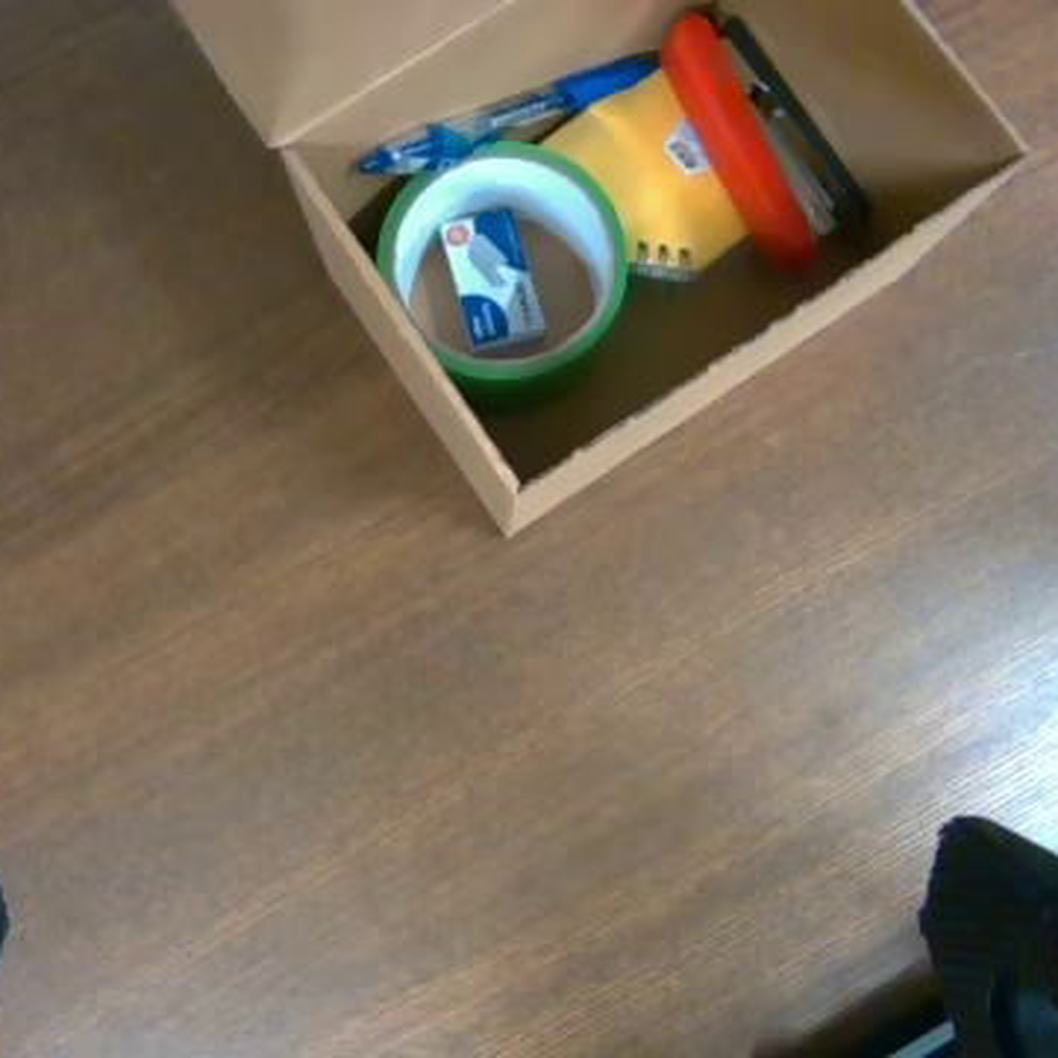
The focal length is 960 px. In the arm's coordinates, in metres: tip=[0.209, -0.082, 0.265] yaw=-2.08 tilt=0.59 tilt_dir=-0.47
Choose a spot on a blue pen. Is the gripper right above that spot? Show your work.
Blue pen: at (445, 142)
Going straight down, the gripper lands at: (494, 715)
Offset right in the image ≈ -0.016 m
Offset up in the image ≈ 0.202 m
Image right, in the arm's axes = (cos(yaw), sin(yaw)) = (cos(-2.08), sin(-2.08)) = (-0.487, -0.873)
Image up, in the arm's axes = (-sin(yaw), cos(yaw)) = (0.873, -0.487)
Move = offset right · image right + offset up · image up = -0.016 · (-0.487, -0.873) + 0.202 · (0.873, -0.487) = (0.184, -0.084) m
Goal = tip + move = (0.209, -0.082) + (0.184, -0.084) = (0.393, -0.166) m
Length of the move = √(0.184² + (-0.084)²) = 0.202 m
Lined up (within 0.02 m)? 0.202 ≥ 0.02, so no
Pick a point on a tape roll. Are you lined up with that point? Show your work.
Tape roll: at (521, 177)
Going straight down, the gripper lands at: (494, 715)
Offset right in the image ≈ 0.011 m
Offset up in the image ≈ 0.201 m
Image right, in the arm's axes = (cos(yaw), sin(yaw)) = (cos(-2.08), sin(-2.08)) = (-0.487, -0.873)
Image up, in the arm's axes = (-sin(yaw), cos(yaw)) = (0.873, -0.487)
Move = offset right · image right + offset up · image up = 0.011 · (-0.487, -0.873) + 0.201 · (0.873, -0.487) = (0.170, -0.107) m
Goal = tip + move = (0.209, -0.082) + (0.170, -0.107) = (0.379, -0.189) m
Length of the move = √(0.170² + (-0.107)²) = 0.201 m
Lined up (within 0.02 m)? 0.201 ≥ 0.02, so no
